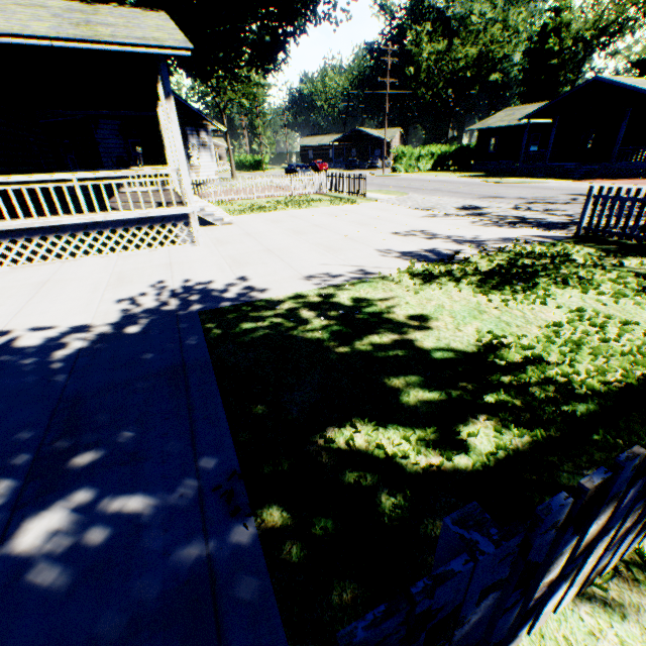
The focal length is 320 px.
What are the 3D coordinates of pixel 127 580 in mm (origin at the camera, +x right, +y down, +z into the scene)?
(-1167, 1541, 1930)

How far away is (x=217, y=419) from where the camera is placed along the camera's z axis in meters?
3.11

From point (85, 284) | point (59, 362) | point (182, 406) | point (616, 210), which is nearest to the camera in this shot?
point (182, 406)

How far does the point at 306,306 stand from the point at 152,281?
3666 mm

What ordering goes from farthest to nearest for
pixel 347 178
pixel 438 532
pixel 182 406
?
1. pixel 347 178
2. pixel 182 406
3. pixel 438 532

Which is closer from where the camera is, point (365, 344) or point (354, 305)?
point (365, 344)

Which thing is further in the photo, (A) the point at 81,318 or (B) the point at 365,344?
(A) the point at 81,318

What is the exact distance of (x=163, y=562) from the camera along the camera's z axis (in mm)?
2010

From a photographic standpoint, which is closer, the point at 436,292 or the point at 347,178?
the point at 436,292

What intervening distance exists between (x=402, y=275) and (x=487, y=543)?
234 inches

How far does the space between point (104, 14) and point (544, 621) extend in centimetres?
1421

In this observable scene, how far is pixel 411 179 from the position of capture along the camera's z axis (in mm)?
30750

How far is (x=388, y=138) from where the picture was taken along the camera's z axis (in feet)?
203

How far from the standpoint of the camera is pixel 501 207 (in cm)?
1348

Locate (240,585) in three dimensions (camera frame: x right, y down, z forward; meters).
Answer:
(-0.48, 1.54, 1.89)

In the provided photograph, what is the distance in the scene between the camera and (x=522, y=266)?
22.2 ft

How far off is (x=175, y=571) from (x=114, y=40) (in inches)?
373

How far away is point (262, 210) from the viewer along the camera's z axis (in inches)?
603

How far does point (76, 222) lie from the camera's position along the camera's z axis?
26.2 feet

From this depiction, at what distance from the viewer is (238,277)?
22.5 ft

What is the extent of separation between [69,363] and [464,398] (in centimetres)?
471

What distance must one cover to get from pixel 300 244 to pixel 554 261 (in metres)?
6.13

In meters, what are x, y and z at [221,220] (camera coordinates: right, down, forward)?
(-3.87, -3.91, 12.31)
